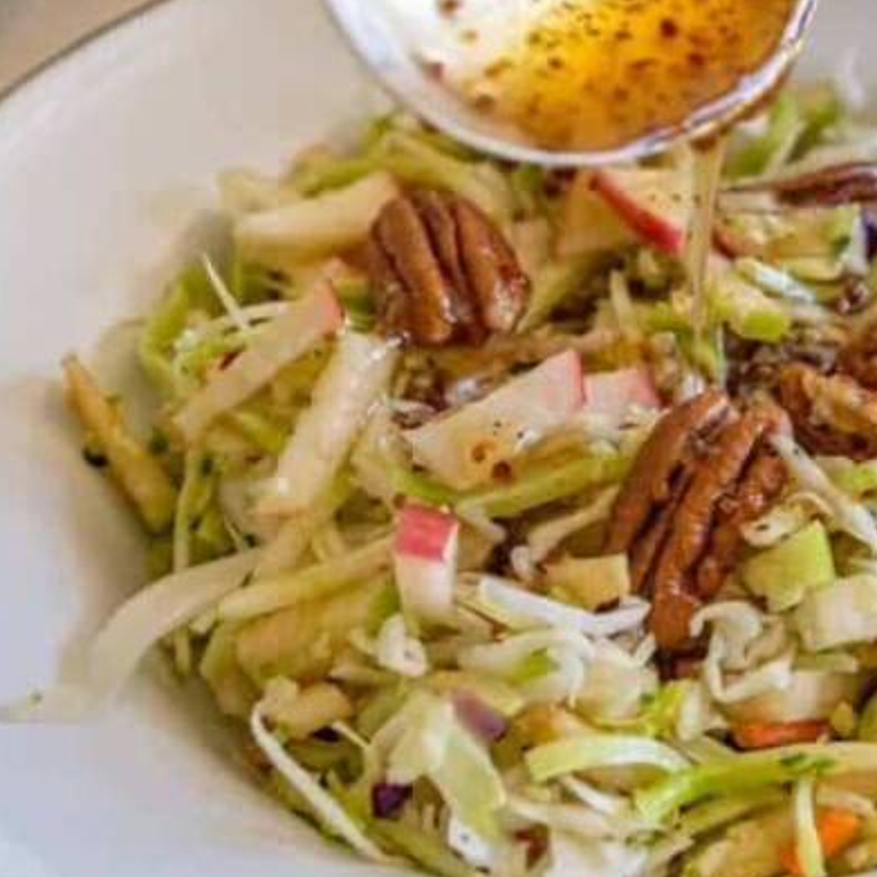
- How far is the sliced apple with red skin at 501,422 from the pecan half at 694,505?
- 0.028 m
- need distance pixel 449,68 to pixel 519,326
[1] 0.038 m
[2] 0.021 m
- 1
- Not the pixel distance, the real one: how far is pixel 153,851 from pixel 191,844?
- 0.005 m
- Camera-to-sliced apple with red skin at 501,422 range?
[1] 0.406 m
[2] 0.885 m
- 1
- From this vantage point, how far off is the pecan half at 694,505?
[1] 0.392 m
[2] 0.069 m
[3] 0.123 m
[4] 0.220 m
- 1
